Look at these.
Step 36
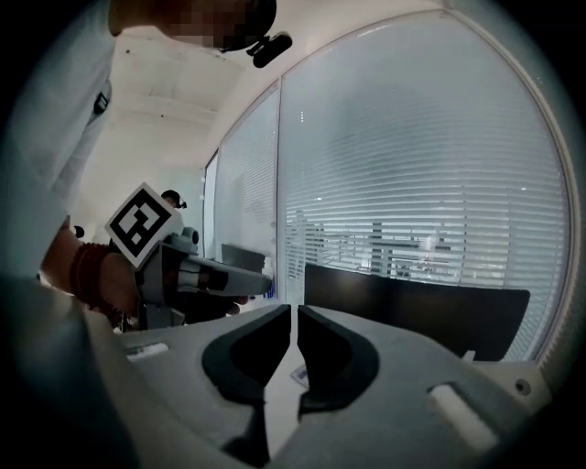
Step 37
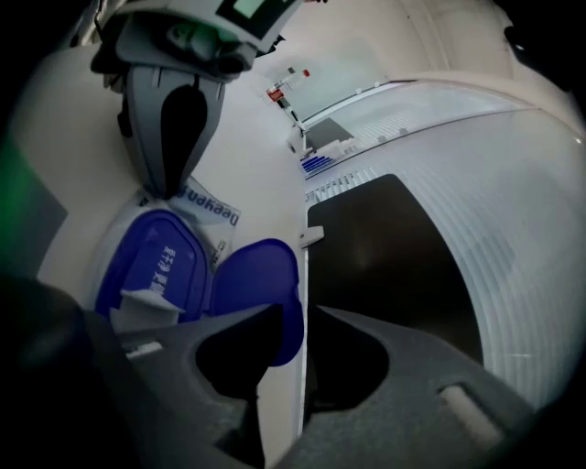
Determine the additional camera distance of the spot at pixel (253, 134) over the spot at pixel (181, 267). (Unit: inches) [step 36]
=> 31.3 inches
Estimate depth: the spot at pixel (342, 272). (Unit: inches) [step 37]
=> 8.8 inches
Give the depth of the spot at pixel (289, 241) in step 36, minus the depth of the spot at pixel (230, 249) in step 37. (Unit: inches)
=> 21.1 inches
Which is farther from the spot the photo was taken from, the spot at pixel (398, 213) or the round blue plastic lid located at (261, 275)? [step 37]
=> the spot at pixel (398, 213)
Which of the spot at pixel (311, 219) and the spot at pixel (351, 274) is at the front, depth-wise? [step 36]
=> the spot at pixel (351, 274)
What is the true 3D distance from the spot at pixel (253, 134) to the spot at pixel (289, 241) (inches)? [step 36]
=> 34.8 inches
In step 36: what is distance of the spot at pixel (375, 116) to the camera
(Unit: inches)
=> 13.8 inches
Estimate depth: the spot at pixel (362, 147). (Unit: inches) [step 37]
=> 16.9 inches
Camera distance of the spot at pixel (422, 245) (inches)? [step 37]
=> 6.4 inches
